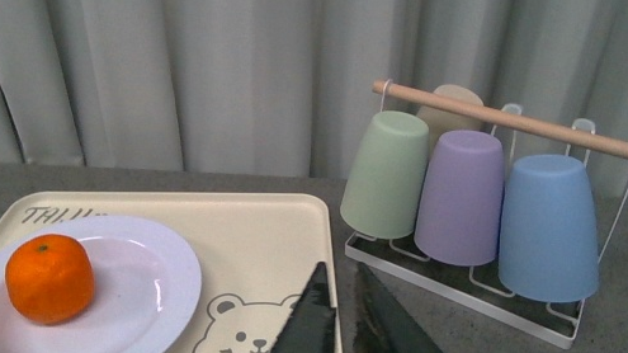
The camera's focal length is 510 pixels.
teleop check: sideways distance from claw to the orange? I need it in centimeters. 21.0 cm to the left
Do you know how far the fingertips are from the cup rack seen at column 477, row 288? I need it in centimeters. 43.8 cm
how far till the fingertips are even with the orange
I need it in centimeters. 24.3 cm
